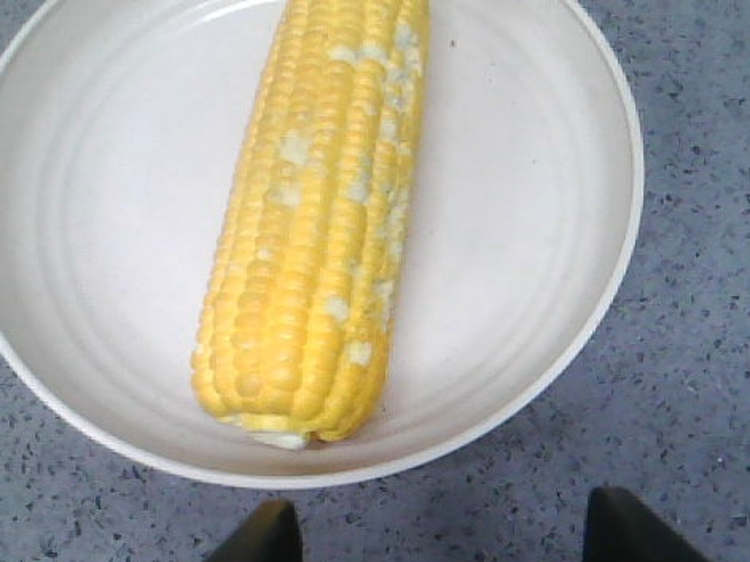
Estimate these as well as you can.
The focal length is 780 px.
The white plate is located 0.189 metres from the end effector's fingertips.
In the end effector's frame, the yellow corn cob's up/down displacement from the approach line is 0.004 metres up.
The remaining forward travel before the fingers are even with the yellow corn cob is 0.065 metres.
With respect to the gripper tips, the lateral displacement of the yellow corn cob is 0.033 metres to the left.
